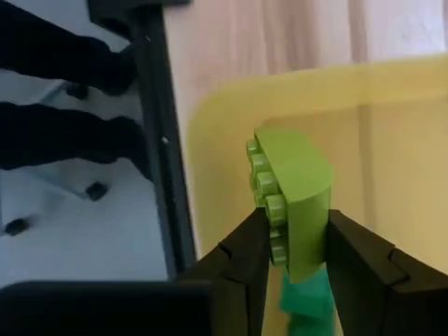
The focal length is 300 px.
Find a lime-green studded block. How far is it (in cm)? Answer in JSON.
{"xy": [292, 171], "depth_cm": 9.7}
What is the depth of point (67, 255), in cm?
122.0
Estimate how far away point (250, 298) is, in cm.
6.3
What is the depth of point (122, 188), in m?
1.142
